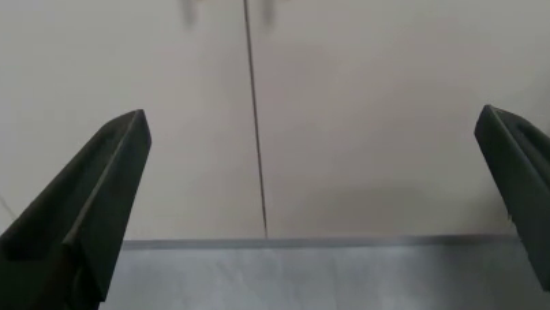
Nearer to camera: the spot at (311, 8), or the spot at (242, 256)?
The spot at (311, 8)
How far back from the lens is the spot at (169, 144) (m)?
~0.573 m
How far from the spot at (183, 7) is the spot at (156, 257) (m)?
~0.546 m
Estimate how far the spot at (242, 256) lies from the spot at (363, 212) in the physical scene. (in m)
~0.269 m
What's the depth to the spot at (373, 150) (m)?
~0.588 m
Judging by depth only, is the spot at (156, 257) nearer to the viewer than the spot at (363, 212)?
No
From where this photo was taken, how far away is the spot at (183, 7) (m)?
~0.435 m
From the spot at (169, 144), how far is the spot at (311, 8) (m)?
~0.256 m
